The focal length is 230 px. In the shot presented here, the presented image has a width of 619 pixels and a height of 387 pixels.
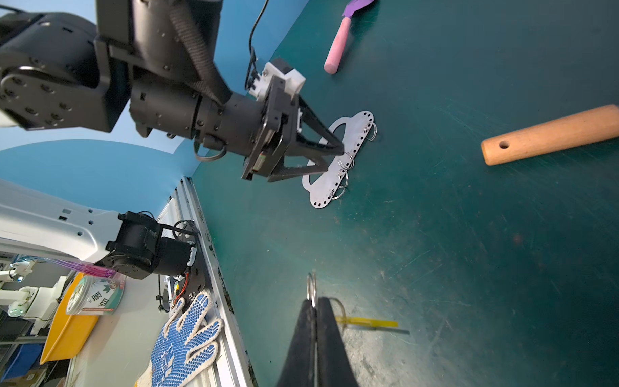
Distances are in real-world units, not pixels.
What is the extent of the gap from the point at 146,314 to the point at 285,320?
1.335 ft

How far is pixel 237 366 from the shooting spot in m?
0.311

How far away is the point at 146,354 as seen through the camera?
457 mm

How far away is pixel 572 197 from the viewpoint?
0.168 m

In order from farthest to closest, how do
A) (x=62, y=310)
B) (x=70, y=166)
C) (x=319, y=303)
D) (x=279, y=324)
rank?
(x=62, y=310)
(x=70, y=166)
(x=279, y=324)
(x=319, y=303)

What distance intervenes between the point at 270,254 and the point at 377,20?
42.2 centimetres

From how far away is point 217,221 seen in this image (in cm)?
48.7

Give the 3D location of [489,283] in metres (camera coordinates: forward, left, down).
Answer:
(0.182, -0.142, 0.066)

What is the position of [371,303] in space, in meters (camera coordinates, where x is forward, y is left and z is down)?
(0.233, -0.062, 0.102)

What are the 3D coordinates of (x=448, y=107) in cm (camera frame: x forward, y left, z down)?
(25.3, -16.0, -9.3)

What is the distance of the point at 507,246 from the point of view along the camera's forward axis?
182 mm

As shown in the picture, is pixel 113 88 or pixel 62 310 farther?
pixel 62 310

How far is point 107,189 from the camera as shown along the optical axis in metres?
0.630

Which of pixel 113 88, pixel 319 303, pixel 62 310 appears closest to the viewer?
pixel 319 303

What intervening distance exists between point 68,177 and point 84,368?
0.449 m

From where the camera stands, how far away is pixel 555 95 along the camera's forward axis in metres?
0.193

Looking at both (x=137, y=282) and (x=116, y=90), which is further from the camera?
(x=137, y=282)

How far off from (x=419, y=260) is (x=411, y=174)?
0.087 meters

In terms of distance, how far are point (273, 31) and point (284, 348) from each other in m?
0.707

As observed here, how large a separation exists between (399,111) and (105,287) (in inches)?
31.03

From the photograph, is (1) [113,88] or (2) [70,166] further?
(2) [70,166]

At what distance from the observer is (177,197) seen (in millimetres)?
673

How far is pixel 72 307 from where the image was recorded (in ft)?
1.890
